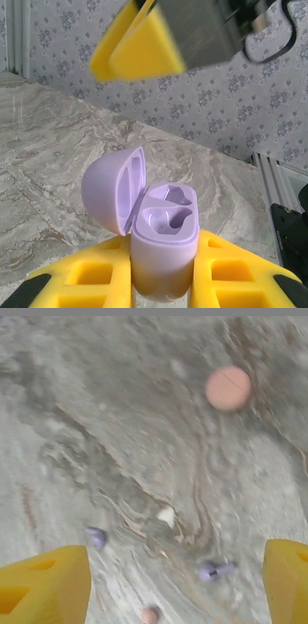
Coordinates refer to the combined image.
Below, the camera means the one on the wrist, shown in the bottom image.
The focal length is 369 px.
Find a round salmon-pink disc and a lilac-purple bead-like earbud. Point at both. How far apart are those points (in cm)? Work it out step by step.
Round salmon-pink disc: pixel (227, 389), depth ≈ 38.8 cm
Lilac-purple bead-like earbud: pixel (95, 536), depth ≈ 40.1 cm
Offset in the image plane ≈ 21.3 cm
Depth offset = 40.1 - 38.8 = 1.3 cm
Distance = sqrt(offset in the image plane^2 + depth offset^2) = sqrt(21.3^2 + 1.3^2) = 21.3 cm
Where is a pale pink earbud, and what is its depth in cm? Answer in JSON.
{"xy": [150, 617], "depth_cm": 34.8}
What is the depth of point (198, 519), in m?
0.369
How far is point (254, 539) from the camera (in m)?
0.337
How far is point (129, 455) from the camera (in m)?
0.438
